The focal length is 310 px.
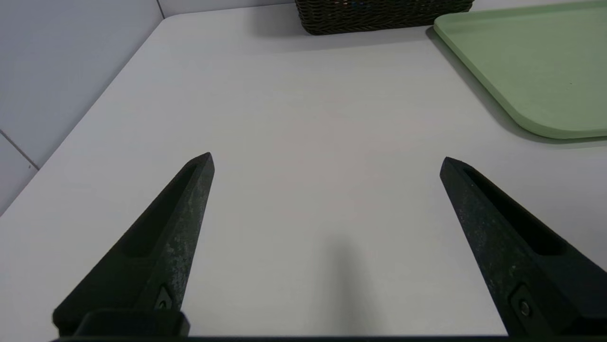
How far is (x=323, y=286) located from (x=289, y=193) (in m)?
0.077

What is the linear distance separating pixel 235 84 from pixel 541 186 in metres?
0.305

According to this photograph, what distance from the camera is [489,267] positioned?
0.091 metres

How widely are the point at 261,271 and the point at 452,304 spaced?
0.110 meters

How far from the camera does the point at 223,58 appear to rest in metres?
0.410

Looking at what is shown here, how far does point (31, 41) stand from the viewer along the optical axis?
282 mm

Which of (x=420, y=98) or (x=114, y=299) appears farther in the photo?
(x=420, y=98)

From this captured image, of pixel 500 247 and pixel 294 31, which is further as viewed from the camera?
pixel 294 31

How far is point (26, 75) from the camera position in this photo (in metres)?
0.274

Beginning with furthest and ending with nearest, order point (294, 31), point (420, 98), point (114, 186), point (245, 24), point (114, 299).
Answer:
point (245, 24), point (294, 31), point (420, 98), point (114, 186), point (114, 299)

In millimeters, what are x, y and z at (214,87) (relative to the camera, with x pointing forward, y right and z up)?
(355, -103, 100)

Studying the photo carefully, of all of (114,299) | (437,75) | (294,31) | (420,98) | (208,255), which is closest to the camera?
(114,299)

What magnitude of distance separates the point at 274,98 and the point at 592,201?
27.3 cm

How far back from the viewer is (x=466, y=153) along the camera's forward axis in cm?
24.3

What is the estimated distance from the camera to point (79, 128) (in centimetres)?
31.9

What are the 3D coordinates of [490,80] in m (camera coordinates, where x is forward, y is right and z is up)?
(0.308, 0.190, 0.094)

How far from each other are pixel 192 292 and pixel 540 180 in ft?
0.814

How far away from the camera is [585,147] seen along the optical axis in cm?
23.6

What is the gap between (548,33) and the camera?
37.1 cm

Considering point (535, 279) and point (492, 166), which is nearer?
point (535, 279)

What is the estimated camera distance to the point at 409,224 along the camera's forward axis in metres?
0.202

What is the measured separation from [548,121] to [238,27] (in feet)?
1.411

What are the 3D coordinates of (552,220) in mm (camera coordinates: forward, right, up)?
(194, 161, -30)
